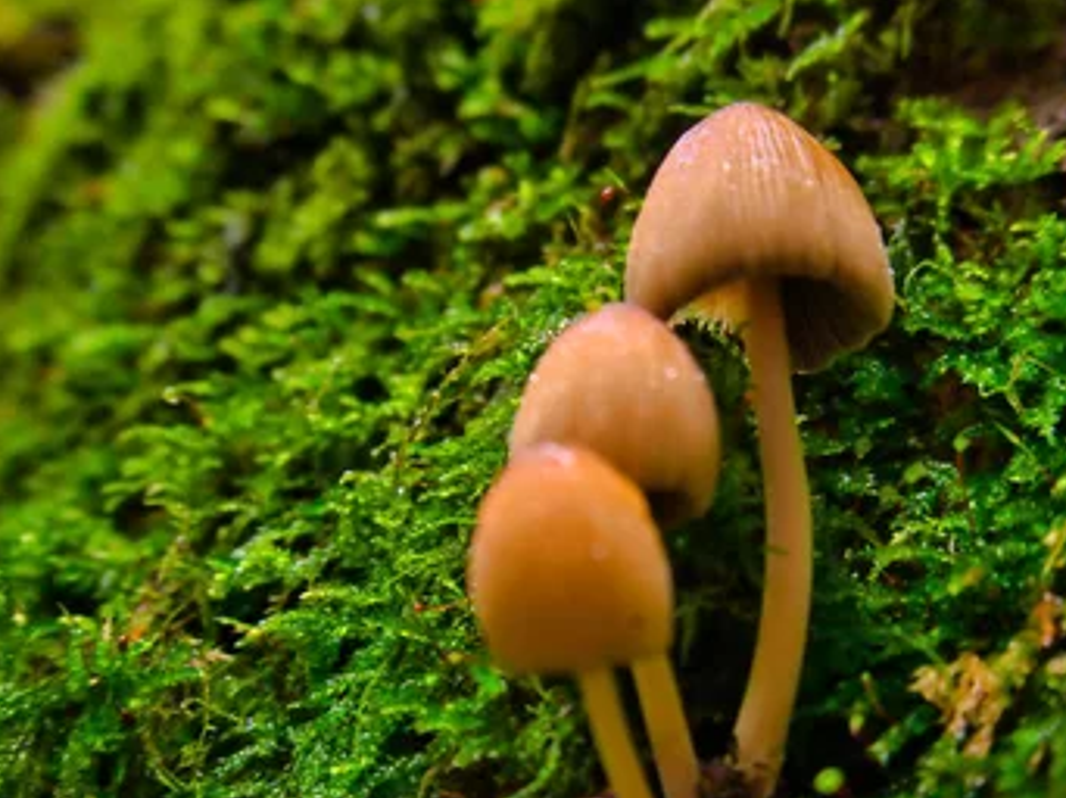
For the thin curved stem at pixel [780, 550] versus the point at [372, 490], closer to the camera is the thin curved stem at pixel [780, 550].
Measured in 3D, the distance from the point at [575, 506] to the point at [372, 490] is 2 inches.
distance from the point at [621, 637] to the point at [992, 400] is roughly 2 inches
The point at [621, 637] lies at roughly 4 inches from the camera.
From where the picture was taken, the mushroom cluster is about 5 inches away.
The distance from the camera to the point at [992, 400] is 6 inches.
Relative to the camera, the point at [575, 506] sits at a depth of 4 inches.
